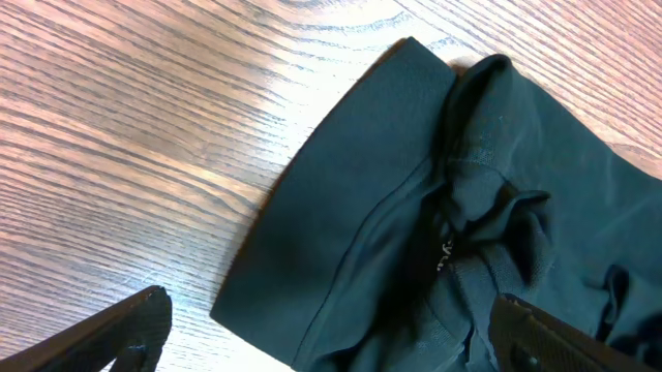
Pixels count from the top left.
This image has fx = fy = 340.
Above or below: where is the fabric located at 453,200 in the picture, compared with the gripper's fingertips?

above

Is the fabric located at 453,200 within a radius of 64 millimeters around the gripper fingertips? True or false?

false

